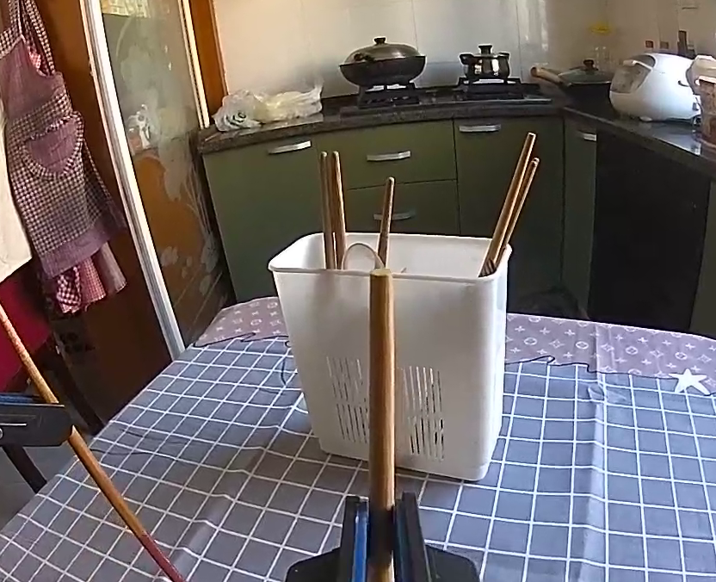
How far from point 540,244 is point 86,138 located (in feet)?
5.23

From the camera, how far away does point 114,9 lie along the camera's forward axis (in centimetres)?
122.1

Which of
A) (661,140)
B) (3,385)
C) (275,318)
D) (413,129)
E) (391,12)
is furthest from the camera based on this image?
(391,12)

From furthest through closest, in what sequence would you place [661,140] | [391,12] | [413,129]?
[391,12]
[413,129]
[661,140]

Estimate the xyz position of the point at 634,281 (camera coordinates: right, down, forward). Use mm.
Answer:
(786, -53, 1376)

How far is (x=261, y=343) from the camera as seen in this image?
57.4 cm

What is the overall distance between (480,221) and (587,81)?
0.70m

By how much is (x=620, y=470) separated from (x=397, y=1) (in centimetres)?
220.9

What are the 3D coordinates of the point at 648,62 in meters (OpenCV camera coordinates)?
(0.831, -0.716, 1.296)

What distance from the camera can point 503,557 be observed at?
11.29 inches

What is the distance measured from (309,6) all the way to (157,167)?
3.604ft

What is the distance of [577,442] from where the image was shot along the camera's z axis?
366 mm

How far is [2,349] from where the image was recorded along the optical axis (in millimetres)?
1196

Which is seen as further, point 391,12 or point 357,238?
point 391,12

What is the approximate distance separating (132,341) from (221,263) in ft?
1.95

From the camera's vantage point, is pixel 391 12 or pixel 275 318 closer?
pixel 275 318

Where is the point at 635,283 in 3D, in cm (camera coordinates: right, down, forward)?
(78.3, -4.8, 136.4)

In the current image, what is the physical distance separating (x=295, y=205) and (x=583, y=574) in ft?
5.70

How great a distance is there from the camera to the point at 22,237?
1202 millimetres

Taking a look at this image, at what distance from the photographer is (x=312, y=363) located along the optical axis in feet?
1.17

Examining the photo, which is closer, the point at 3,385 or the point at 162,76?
the point at 3,385

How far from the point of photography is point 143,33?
4.659ft

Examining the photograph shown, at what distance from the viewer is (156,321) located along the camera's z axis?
1440 mm
